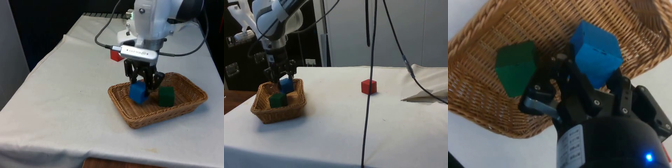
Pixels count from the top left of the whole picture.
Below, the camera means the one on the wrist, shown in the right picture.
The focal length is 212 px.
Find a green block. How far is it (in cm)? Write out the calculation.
Position in the image: (515, 66)
Endpoints: (497, 74), (537, 65)
Span in pixels = √((537 - 497)² + (74 - 65)²) = 41 px
Physical span ≈ 4.9 cm
Depth = focal length × physical span / span in pixels = 212 × 4.9 / 41 = 25.3 cm
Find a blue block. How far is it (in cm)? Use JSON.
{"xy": [596, 52], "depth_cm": 21.0}
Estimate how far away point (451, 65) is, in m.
0.30
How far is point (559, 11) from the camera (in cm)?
26.9
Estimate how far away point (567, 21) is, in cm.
27.7
